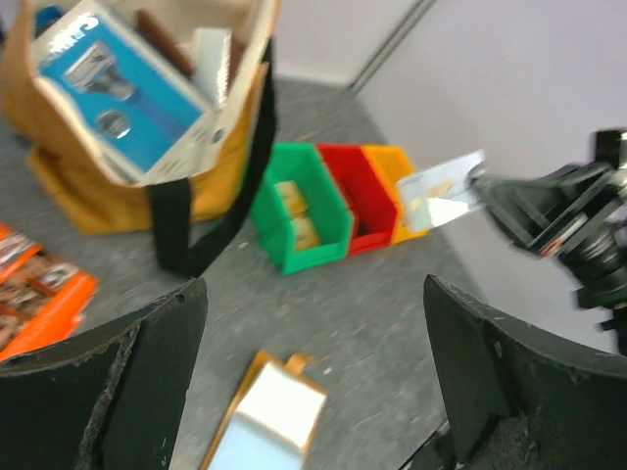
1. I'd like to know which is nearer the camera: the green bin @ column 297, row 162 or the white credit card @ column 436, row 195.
The white credit card
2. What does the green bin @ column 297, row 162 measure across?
131 mm
